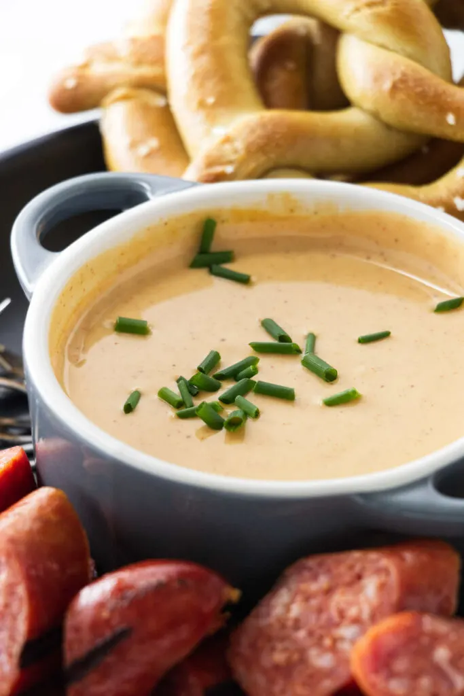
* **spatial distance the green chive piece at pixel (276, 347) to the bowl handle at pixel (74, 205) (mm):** 64
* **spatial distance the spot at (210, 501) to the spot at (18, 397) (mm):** 82
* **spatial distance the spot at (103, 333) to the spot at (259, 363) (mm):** 38
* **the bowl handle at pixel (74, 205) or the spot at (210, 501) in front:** spot at (210, 501)
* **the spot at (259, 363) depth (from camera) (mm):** 298
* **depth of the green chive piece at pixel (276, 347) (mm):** 299
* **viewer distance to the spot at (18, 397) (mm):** 320
